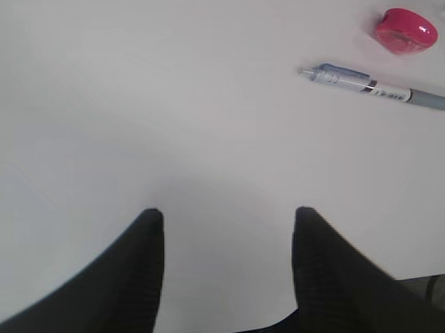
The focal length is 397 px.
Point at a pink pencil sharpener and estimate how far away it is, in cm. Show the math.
Position in the image: (405, 30)
Edge pixels: (381, 15), (426, 48)
Size in pixels = sqrt((426 - 381)^2 + (48 - 15)^2) = 56 px
Physical size: about 4.2 cm
Distance from the camera = focal length * physical size / size in pixels = 397 * 4.2 / 56 = 29.8 cm
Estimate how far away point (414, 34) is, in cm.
29.3
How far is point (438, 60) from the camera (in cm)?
33.5
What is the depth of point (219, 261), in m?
0.310
